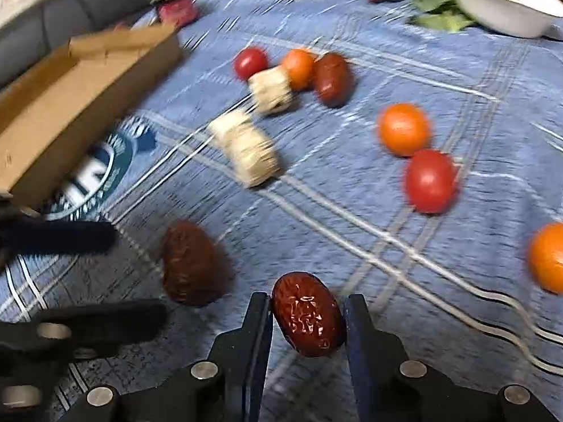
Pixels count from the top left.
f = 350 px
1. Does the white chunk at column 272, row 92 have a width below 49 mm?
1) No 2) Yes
2
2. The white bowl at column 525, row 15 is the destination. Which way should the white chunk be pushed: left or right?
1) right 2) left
1
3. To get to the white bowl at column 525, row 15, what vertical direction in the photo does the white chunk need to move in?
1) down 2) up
2
